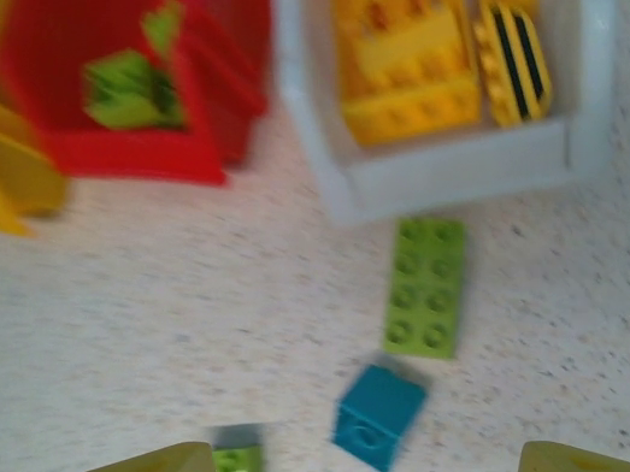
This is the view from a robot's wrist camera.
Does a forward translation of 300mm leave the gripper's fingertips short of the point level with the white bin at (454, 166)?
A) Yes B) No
B)
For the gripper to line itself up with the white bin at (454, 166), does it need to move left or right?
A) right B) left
A)
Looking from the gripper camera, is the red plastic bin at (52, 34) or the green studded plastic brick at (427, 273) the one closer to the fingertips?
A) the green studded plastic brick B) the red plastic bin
A)
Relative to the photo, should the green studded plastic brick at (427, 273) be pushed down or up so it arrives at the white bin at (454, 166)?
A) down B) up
B)
